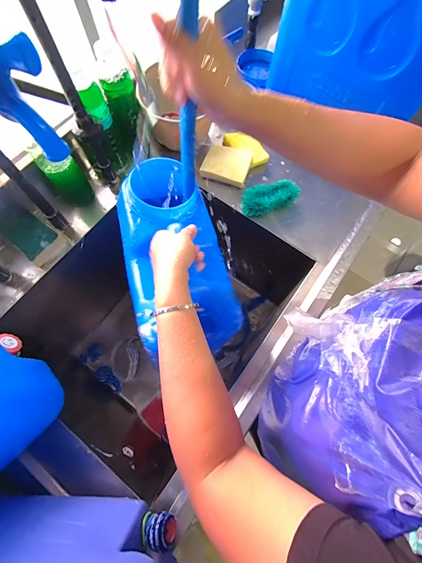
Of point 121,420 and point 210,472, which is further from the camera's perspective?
point 121,420

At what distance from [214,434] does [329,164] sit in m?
0.324

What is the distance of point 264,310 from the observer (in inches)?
33.83

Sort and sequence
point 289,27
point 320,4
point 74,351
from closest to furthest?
1. point 320,4
2. point 289,27
3. point 74,351

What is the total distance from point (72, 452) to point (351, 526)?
0.471m

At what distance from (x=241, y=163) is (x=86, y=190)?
33.8 centimetres

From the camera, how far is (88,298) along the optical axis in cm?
85.9

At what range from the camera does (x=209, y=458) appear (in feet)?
0.797

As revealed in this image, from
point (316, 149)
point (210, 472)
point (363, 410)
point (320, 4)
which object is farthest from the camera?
point (320, 4)

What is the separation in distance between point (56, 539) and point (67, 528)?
0.019 metres

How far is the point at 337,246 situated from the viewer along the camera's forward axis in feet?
1.844

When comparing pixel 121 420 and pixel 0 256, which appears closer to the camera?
pixel 0 256

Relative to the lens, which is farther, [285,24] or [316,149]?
[285,24]

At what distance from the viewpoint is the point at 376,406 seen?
0.191 m

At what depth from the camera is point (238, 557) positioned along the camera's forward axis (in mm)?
197

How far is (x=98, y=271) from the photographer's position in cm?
86.8

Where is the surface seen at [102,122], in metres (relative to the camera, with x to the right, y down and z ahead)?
(-0.207, -0.304, 0.505)

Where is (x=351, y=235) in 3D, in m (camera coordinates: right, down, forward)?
(0.297, -0.098, 0.561)

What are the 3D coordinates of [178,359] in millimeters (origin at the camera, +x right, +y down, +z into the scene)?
(-34, 83, 279)

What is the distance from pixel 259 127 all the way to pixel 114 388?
759 millimetres

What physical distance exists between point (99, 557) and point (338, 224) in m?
0.646

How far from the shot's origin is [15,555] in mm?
252

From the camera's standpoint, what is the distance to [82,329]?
0.837m
